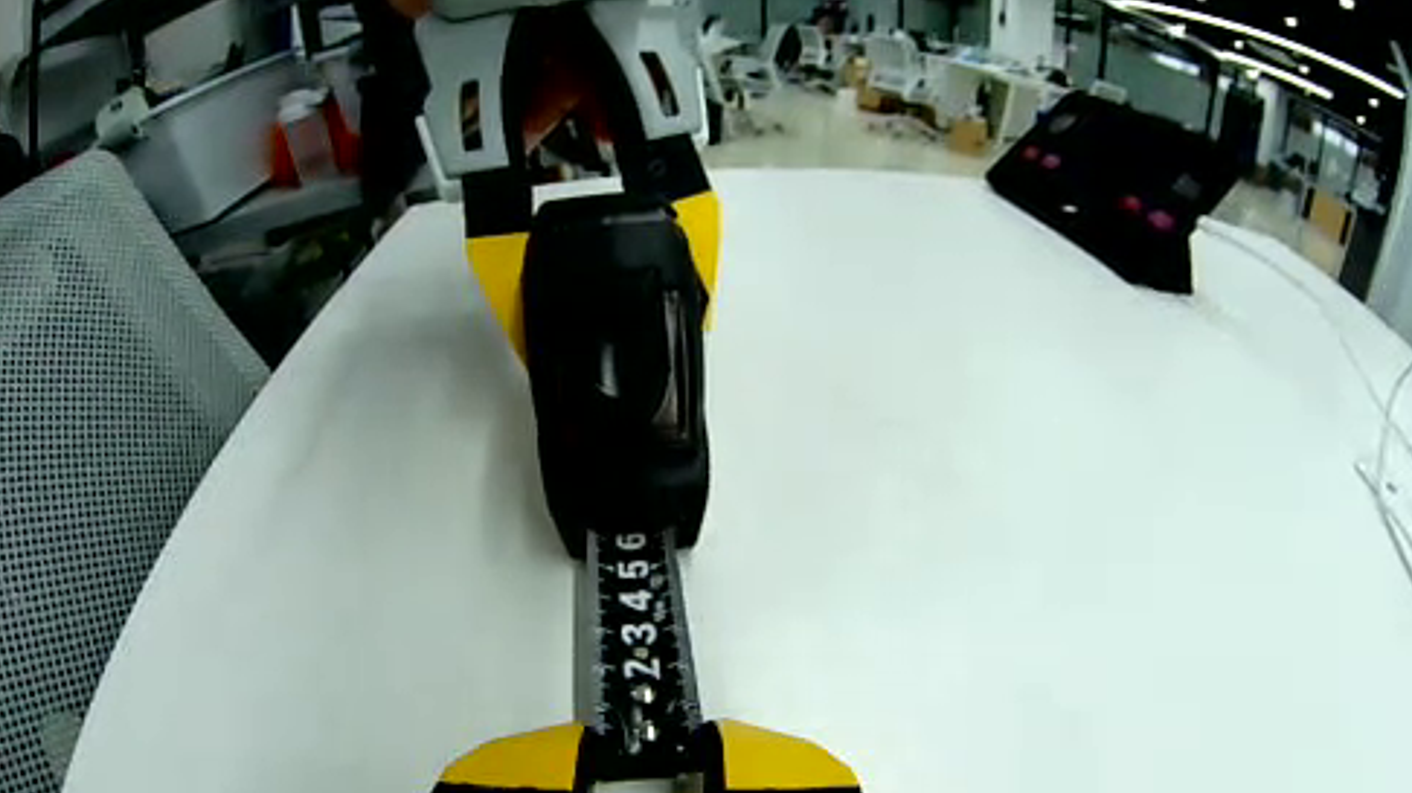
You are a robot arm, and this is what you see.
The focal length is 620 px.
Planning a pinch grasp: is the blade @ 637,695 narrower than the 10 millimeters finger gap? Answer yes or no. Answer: no
